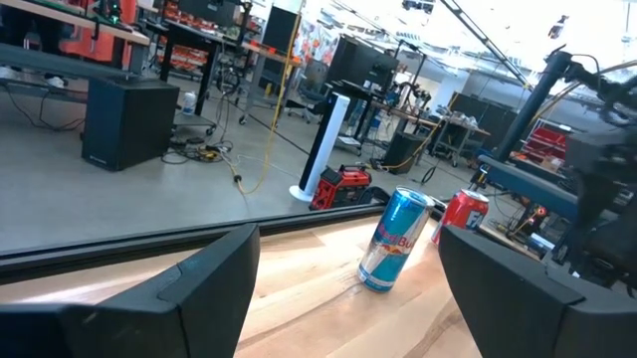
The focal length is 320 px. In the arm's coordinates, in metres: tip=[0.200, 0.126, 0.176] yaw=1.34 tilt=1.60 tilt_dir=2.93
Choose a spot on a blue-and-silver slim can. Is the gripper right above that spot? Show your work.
Blue-and-silver slim can: at (410, 207)
Going straight down, the gripper lands: below the image
Error right in the image: about 0.119 m
Error up in the image: about 0.254 m
Image right, in the arm's axes = (cos(yaw), sin(yaw)) = (cos(1.34), sin(1.34)) = (0.229, 0.973)
Image up, in the arm's axes = (-sin(yaw), cos(yaw)) = (-0.973, 0.229)
Move = error right * image right + error up * image up = 0.119 * (0.229, 0.973) + 0.254 * (-0.973, 0.229) = (-0.220, 0.174) m
Target = tip + move = (0.200, 0.126) + (-0.220, 0.174) = (-0.020, 0.300) m
Length of the move = sqrt((-0.220)^2 + 0.174^2) = 0.280 m
Lined up (within 0.02 m)? 0.280 >= 0.02, so no
